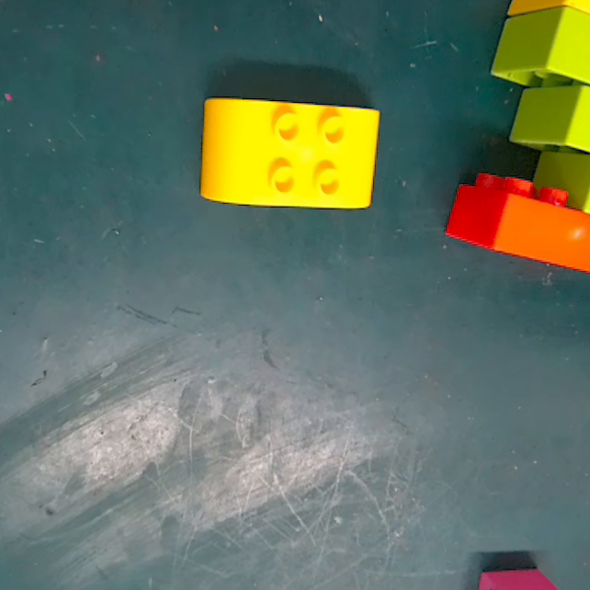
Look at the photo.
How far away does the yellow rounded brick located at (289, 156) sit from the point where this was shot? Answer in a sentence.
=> From the viewpoint of this photo, the yellow rounded brick located at (289, 156) is 20.6 cm away.
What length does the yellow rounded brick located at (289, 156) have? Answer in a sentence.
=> The actual length of the yellow rounded brick located at (289, 156) is close to 5.9 cm.
